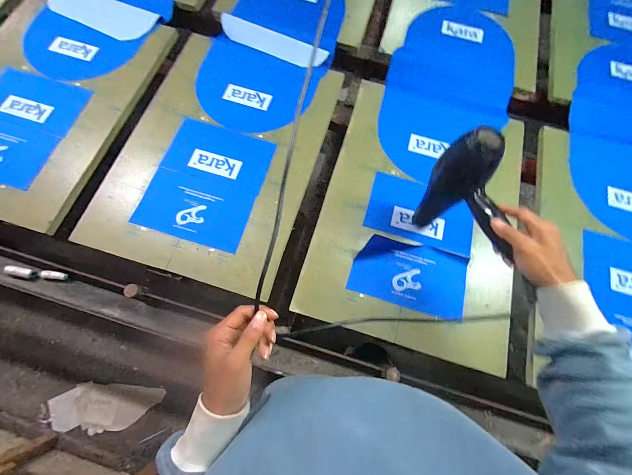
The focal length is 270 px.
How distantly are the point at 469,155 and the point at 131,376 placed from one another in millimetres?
1600

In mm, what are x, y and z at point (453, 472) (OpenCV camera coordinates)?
(119, 203, 238)

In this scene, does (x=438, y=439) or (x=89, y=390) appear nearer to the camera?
(x=438, y=439)

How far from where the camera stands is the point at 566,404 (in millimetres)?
309

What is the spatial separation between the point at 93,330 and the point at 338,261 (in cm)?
135.7

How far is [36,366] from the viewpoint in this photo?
1.240 metres

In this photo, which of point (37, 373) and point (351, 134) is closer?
point (351, 134)

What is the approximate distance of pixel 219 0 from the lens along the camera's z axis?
0.825 metres

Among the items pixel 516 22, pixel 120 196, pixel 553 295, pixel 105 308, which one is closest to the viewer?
pixel 553 295

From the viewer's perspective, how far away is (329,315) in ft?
1.830

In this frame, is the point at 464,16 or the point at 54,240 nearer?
the point at 54,240

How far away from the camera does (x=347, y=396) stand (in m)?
0.351

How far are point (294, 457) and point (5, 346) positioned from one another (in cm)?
170.9

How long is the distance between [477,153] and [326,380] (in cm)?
40.6

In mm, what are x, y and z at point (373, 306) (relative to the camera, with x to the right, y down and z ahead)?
(121, 144, 572)

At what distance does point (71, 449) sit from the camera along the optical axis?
111.7 centimetres

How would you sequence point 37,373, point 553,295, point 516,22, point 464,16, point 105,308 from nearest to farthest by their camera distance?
1. point 553,295
2. point 105,308
3. point 464,16
4. point 516,22
5. point 37,373

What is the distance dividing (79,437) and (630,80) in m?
2.282

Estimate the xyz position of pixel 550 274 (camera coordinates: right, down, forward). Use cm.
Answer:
(29.6, 4.6, 34.4)

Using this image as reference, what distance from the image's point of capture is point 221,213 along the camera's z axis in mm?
628

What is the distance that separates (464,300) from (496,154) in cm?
31.6

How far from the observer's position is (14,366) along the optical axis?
1.226 meters

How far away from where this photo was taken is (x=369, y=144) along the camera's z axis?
678 mm
